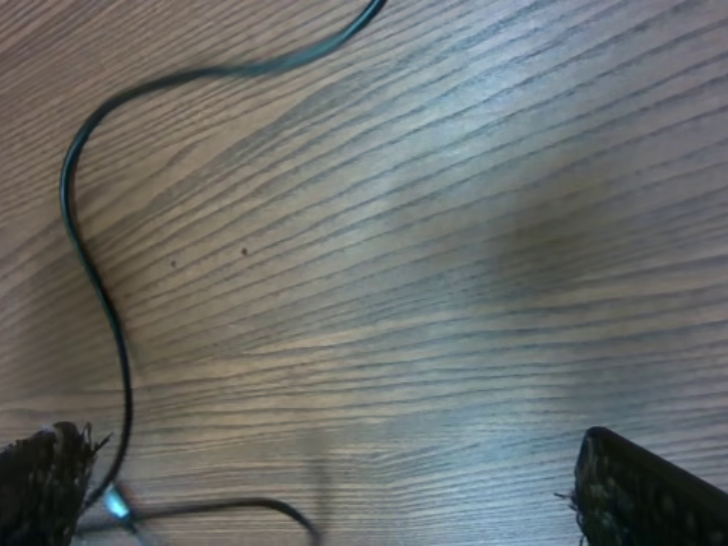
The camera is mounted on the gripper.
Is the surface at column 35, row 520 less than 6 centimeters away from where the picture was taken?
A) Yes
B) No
B
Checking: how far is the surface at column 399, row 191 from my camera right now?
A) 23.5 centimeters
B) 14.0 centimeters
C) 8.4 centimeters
A
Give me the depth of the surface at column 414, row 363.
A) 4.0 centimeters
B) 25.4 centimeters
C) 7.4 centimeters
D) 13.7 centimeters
B
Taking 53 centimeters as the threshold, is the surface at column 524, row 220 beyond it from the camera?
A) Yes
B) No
B
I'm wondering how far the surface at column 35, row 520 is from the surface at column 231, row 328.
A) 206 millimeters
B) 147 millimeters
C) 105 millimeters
A
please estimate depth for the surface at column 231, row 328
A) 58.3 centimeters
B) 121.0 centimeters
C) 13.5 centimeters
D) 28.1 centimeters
D
